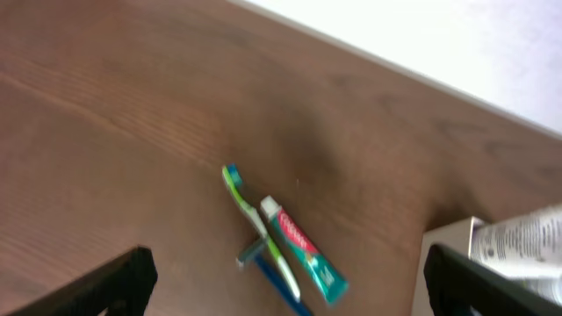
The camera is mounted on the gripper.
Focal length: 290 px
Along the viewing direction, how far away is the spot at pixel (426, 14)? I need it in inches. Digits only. 17.9
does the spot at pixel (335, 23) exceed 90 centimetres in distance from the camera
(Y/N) N.
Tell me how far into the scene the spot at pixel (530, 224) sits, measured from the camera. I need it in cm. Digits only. 25.5
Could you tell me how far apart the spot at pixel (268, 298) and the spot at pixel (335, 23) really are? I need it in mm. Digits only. 470
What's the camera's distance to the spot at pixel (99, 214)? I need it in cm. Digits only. 33.9
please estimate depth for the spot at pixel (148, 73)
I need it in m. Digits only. 0.443
